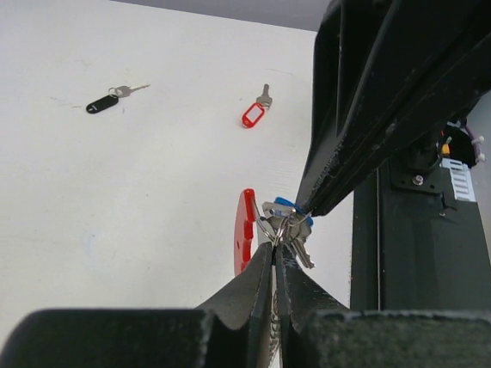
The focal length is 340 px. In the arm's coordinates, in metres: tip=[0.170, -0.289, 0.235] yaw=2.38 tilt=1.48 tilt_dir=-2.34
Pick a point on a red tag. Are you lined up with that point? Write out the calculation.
Red tag: at (254, 112)
Going straight down, the gripper lands at: (258, 352)
Gap right in the picture ≈ -0.016 m
Gap up in the picture ≈ 0.333 m
Picture right, in the arm's axes = (cos(yaw), sin(yaw)) = (cos(2.38), sin(2.38)) = (-0.724, 0.690)
Picture up, in the arm's axes = (-sin(yaw), cos(yaw)) = (-0.690, -0.724)
Move = gap right · picture right + gap up · picture up = -0.016 · (-0.724, 0.690) + 0.333 · (-0.690, -0.724) = (-0.218, -0.252) m
Goal = tip + move = (0.170, -0.289) + (-0.218, -0.252) = (-0.048, -0.541) m
Length of the move = √((-0.218)² + (-0.252)²) = 0.333 m
Lined up (within 0.02 m)? 0.333 ≥ 0.02, so no
